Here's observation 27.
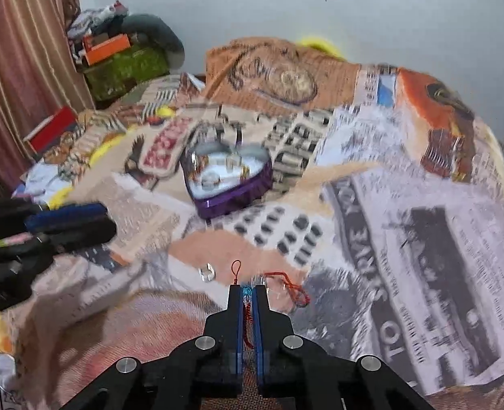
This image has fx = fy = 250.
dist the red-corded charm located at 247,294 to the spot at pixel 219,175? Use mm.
181 mm.
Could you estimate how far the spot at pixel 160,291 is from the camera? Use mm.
156 mm.
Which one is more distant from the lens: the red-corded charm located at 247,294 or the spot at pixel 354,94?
The spot at pixel 354,94.
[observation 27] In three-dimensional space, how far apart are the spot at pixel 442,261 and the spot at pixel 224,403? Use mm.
213 mm.
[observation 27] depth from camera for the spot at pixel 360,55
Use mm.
1079 mm.
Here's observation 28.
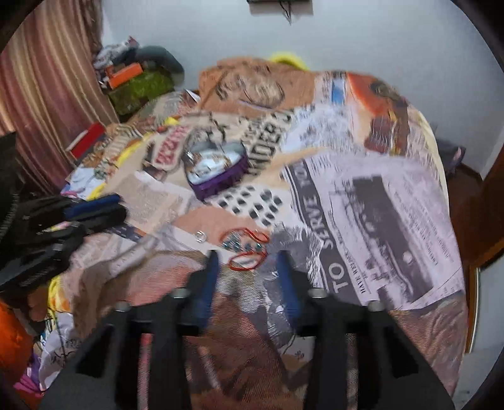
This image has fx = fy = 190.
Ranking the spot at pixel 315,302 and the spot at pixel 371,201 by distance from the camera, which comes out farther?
The spot at pixel 371,201.
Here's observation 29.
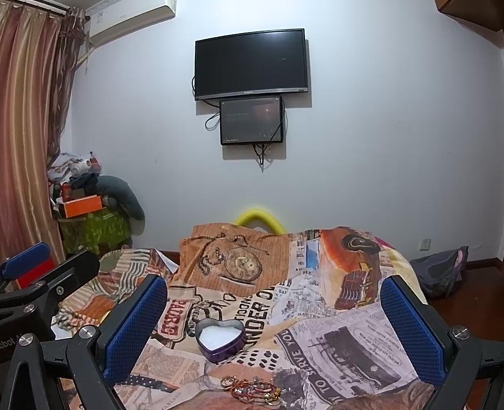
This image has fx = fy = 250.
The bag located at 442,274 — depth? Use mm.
1217 mm.
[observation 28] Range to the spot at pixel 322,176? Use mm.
222 mm.
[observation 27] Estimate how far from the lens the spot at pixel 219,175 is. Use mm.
273 mm.
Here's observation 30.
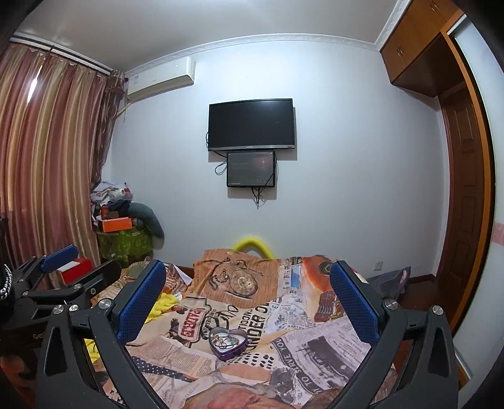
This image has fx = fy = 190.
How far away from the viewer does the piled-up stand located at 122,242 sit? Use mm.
1445 mm.
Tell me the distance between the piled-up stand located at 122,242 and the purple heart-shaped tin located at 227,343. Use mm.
1462 mm.
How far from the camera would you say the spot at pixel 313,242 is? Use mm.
1578 mm.
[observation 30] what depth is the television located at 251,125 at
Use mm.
1499 mm.
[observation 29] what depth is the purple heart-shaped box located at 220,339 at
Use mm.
440 mm.
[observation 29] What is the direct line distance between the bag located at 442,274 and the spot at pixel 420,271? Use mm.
156 mm.
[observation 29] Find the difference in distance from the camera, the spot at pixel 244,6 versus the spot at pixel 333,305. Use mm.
834 mm.
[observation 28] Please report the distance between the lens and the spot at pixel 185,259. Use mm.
173 mm.
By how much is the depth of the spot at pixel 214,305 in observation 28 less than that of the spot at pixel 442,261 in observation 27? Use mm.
41 mm.
